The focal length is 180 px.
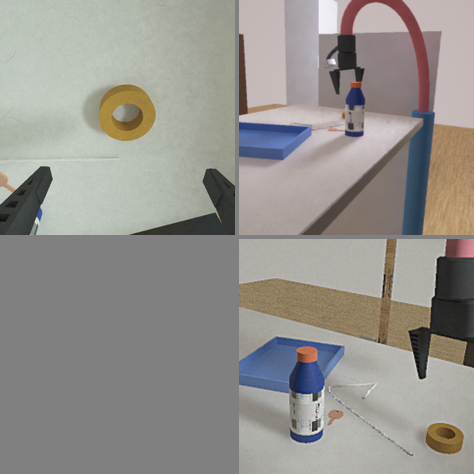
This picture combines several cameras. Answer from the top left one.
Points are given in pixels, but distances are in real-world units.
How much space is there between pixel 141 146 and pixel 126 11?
0.148 metres

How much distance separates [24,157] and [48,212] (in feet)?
0.359

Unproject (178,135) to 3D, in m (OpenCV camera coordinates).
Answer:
(0.075, 0.022, 0.224)

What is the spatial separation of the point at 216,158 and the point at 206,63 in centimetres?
13.4

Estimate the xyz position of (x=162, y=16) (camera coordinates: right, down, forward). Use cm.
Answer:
(4.0, -8.8, 16.1)

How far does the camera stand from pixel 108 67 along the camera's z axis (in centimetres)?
17.9

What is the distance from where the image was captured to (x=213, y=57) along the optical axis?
18.1 cm

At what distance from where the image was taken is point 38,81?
18.1cm

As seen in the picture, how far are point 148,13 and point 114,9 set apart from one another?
0.030 m

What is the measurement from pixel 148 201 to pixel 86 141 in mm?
146

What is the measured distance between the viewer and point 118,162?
0.784 ft

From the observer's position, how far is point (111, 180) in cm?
25.4

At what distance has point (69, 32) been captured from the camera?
6.36 inches

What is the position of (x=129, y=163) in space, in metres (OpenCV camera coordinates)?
(0.016, 0.060, 0.241)

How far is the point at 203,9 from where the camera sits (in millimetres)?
160

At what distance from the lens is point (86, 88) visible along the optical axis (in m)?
0.187

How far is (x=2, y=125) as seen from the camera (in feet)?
0.661
